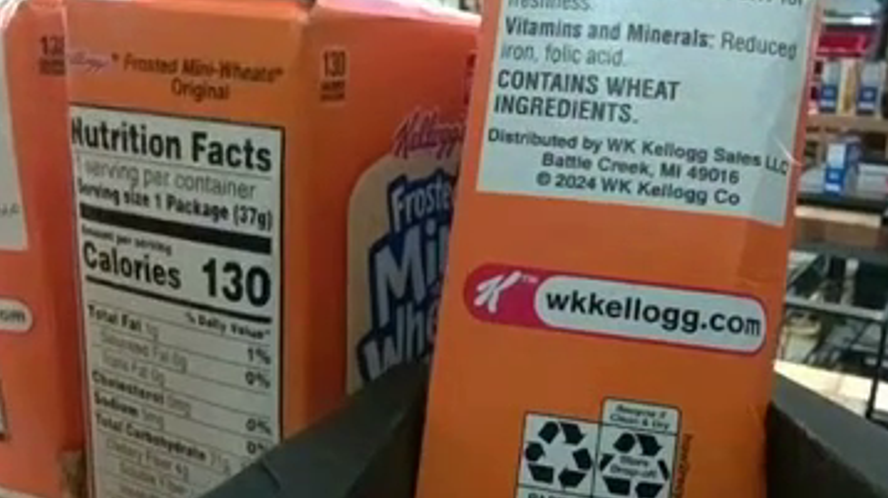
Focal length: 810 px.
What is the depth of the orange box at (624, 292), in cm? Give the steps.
Actual size: about 3.7 cm
Endpoints: (451, 270), (778, 313)
Apparent size = sqrt((778 - 451)^2 + (313 - 270)^2) = 330 px
Distance from the camera = focal length * actual size / apparent size = 810 * 3.7 / 330 = 9.1 cm
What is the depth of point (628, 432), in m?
0.09
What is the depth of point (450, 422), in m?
0.09
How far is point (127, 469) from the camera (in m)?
0.12
